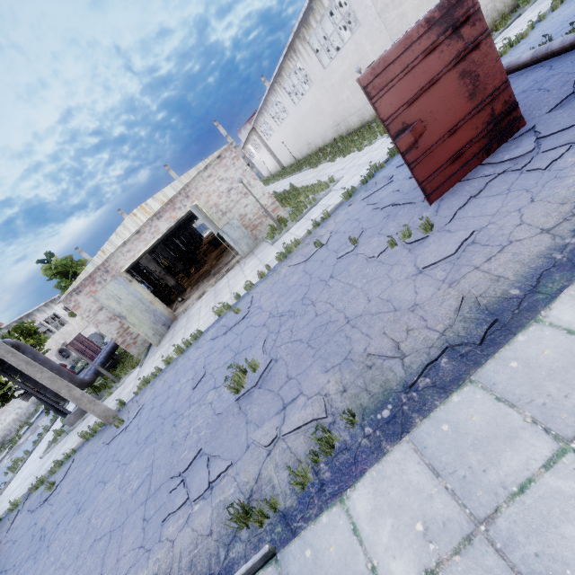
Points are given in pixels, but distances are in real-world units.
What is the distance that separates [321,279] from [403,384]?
4314mm

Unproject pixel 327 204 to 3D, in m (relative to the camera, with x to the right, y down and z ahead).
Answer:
(1.82, -3.79, 13.12)

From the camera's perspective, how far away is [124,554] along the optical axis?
5.07 m

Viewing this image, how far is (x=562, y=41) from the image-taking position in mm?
7578

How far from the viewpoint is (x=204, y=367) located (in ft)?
29.2

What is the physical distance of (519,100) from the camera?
7.61 metres

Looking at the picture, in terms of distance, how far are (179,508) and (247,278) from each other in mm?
9124

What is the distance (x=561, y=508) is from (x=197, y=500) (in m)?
4.86

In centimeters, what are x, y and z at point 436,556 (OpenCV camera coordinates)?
(125, 226, 241)

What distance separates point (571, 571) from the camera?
193 cm

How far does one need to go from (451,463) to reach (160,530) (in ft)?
16.2

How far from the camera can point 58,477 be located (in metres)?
10.5

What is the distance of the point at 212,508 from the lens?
4480mm

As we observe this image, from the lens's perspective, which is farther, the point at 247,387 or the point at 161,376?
the point at 161,376

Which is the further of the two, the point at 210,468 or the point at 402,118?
the point at 402,118

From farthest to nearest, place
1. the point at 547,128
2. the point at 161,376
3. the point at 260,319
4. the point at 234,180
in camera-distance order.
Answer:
1. the point at 234,180
2. the point at 161,376
3. the point at 260,319
4. the point at 547,128

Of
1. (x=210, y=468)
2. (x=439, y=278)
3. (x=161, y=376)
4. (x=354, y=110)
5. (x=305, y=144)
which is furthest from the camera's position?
(x=305, y=144)

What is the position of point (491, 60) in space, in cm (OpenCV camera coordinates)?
(414, -459, 582)

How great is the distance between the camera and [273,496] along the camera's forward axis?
12.8ft

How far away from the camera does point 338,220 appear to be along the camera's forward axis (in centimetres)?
1045

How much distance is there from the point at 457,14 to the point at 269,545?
29.8ft

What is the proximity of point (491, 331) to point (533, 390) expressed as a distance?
851mm

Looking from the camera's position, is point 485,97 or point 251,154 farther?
point 251,154
